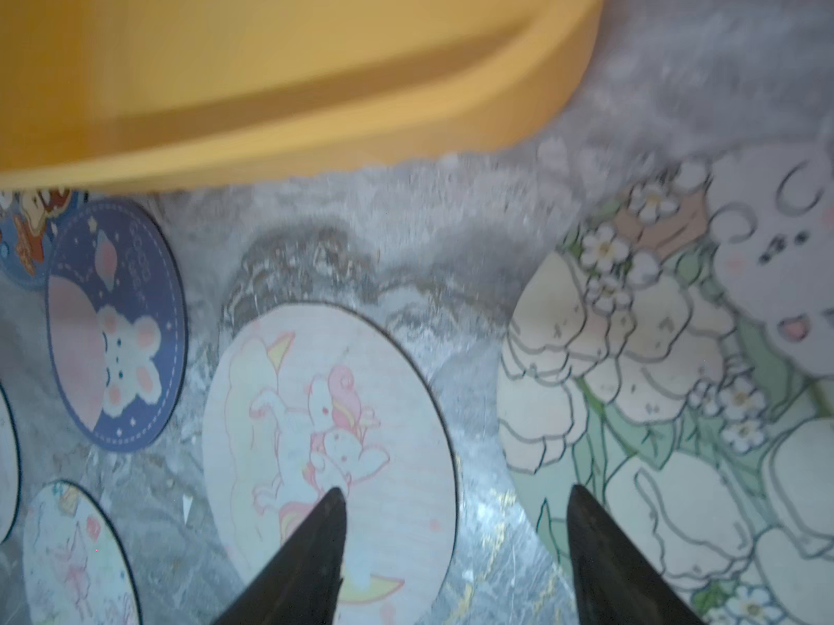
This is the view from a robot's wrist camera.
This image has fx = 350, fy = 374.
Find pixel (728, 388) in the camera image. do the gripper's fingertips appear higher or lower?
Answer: In the camera image, the gripper's fingertips appear lower than pixel (728, 388).
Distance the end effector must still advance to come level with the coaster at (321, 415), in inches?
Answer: Around 3.6 in forward.
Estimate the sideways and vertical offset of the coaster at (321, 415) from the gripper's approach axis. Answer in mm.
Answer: The gripper should go 82 mm left and 53 mm down.
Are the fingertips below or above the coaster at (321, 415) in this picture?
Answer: The fingertips appear below the coaster at (321, 415) in the picture.
